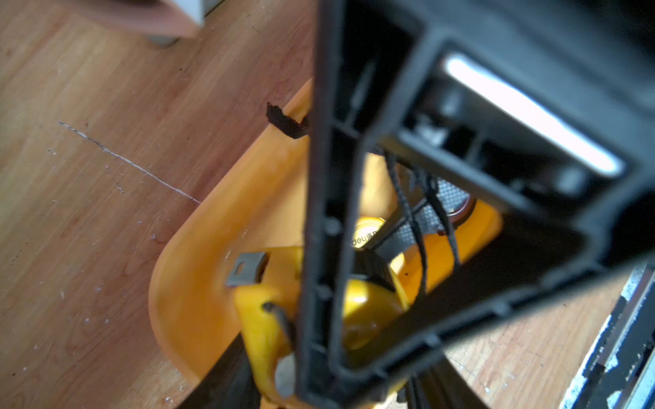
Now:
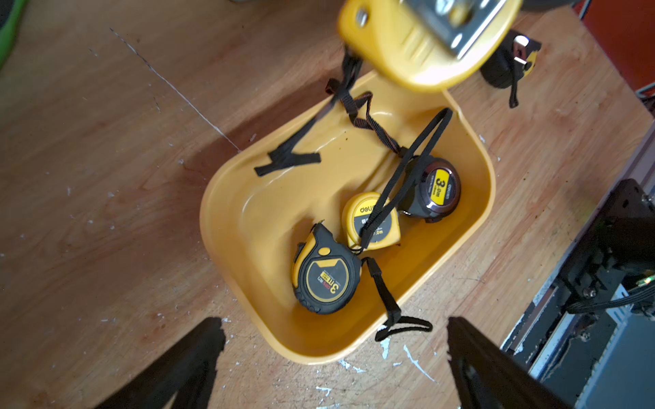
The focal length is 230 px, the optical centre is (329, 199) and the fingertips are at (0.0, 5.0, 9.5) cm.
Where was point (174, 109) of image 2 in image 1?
[135, 184]
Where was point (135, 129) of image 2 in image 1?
[104, 216]
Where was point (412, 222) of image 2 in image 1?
[425, 236]
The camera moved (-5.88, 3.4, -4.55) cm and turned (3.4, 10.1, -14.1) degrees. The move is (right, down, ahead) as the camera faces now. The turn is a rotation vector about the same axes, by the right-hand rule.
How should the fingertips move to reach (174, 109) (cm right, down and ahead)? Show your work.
Match in image 1: (135, 184)
Lens distortion: small
Without the rotation = (135, 184) rotated by (-3.4, -10.1, 14.1) degrees = (66, 135)
Disparity in x = 66 − 174 = -108 px
Pixels from centre = 66 − 329 = -263 px
Depth = (focal length × move right − pixels from centre × move ahead) ÷ disparity = (230 × (-5.88) − (-263) × (-4.55)) ÷ (-108) = (-1352.4 − 1196.65) ÷ (-108) = -2549.05 ÷ (-108) = 23.6 cm
Right of the camera ≈ -15.9 cm
Down from the camera ≈ -8.7 cm
Offset = (right, down, depth) − fingertips = (-15.9, -8.7, 23.6) − (0.0, 5.0, 9.5) = (-15.9, -13.7, 14.1) cm
Would closing now pinch that exact spot? no
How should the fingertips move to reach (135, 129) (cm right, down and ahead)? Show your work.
Match in image 1: (104, 216)
Lens distortion: small
Without the rotation = (104, 216) rotated by (-3.4, -10.1, 14.1) degrees = (9, 161)
Disparity in x = 9 − 135 = -126 px
Pixels from centre = 9 − 329 = -320 px
Depth = (focal length × move right − pixels from centre × move ahead) ÷ disparity = (230 × (-5.88) − (-320) × (-4.55)) ÷ (-126) = (-1352.4 − 1456) ÷ (-126) = -2808.4 ÷ (-126) = 22.3 cm
Right of the camera ≈ -18.9 cm
Down from the camera ≈ -6.4 cm
Offset = (right, down, depth) − fingertips = (-18.9, -6.4, 22.3) − (0.0, 5.0, 9.5) = (-18.9, -11.4, 12.8) cm
Would closing now pinch that exact spot? no
